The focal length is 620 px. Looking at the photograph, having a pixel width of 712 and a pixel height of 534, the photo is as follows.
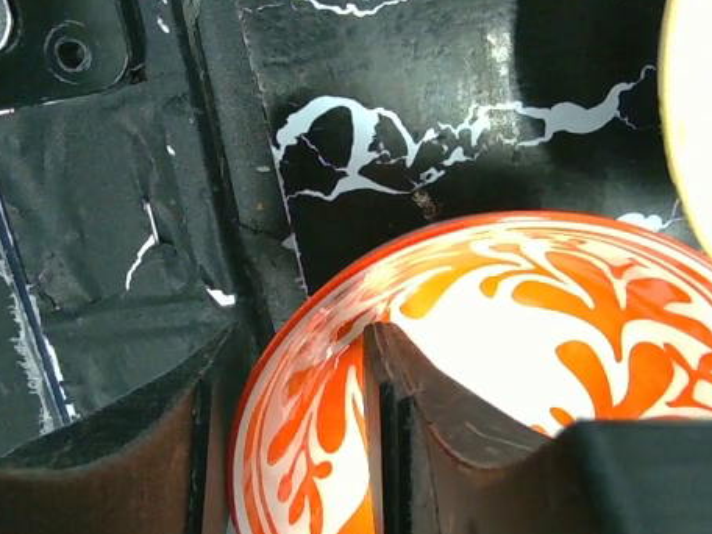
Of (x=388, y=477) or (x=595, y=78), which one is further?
(x=595, y=78)

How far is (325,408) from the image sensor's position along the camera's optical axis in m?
0.156

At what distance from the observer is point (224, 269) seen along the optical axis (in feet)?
0.569

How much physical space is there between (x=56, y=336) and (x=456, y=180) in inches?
4.88

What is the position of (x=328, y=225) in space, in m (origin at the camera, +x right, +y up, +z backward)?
(-0.007, 0.011, -0.166)

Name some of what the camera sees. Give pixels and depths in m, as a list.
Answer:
- orange-red bowl (573, 353): 0.157 m

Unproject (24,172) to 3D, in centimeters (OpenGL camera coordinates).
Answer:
(-9.0, 2.6, -16.3)

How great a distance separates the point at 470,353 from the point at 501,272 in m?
0.024

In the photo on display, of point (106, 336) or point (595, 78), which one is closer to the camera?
point (595, 78)

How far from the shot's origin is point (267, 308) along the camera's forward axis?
0.177m

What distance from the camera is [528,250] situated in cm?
14.3

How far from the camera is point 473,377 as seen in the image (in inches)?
6.46

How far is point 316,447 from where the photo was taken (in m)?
0.153

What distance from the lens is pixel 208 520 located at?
3.82 inches

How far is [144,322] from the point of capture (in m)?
0.179

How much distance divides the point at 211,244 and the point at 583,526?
0.145m

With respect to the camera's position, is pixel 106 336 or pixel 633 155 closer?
pixel 633 155

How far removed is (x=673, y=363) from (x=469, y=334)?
0.048 m
